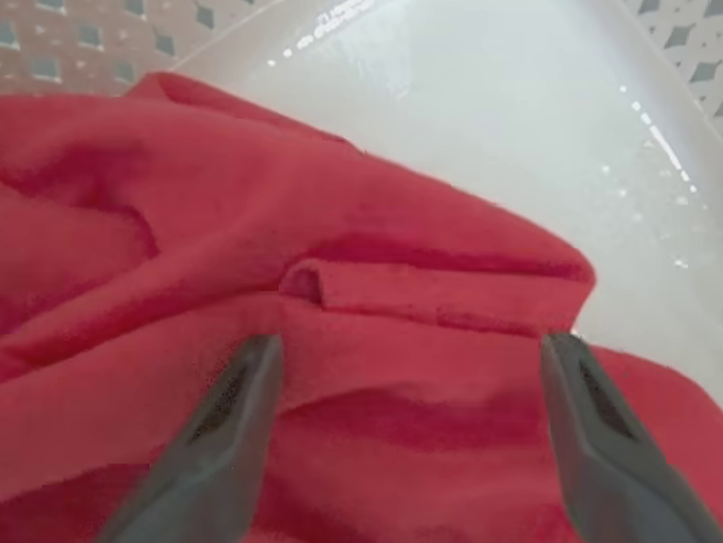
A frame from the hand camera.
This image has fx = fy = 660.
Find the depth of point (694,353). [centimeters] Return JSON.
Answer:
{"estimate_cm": 19.0}
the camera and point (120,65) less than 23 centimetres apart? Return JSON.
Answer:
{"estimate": true}
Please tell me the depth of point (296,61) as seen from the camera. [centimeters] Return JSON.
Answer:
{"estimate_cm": 19.2}
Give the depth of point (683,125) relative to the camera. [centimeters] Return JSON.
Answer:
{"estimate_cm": 17.7}
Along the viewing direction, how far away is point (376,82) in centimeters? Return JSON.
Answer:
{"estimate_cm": 19.2}
